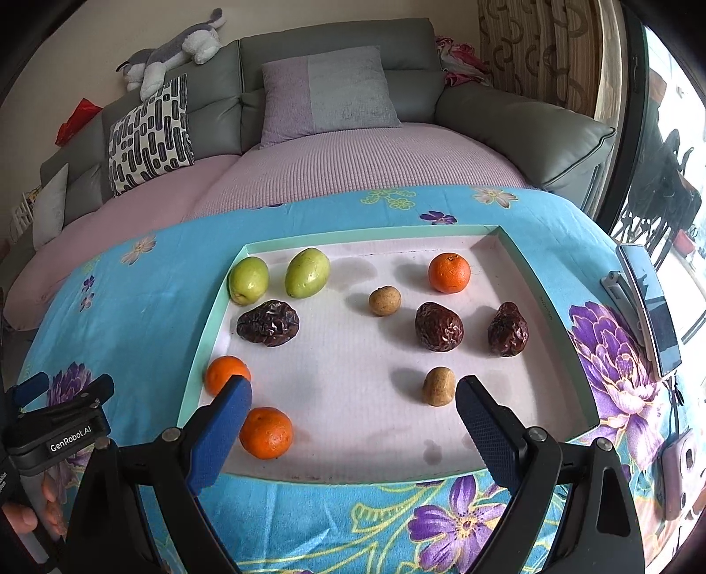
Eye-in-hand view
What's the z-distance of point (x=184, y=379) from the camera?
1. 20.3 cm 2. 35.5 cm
1

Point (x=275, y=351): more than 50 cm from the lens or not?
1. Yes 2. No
2

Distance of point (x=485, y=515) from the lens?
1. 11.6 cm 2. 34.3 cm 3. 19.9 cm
1

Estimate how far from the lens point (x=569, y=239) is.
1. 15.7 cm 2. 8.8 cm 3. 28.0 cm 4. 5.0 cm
3

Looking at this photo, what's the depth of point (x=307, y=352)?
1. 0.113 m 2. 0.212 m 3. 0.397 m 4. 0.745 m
2

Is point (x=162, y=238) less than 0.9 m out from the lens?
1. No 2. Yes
2

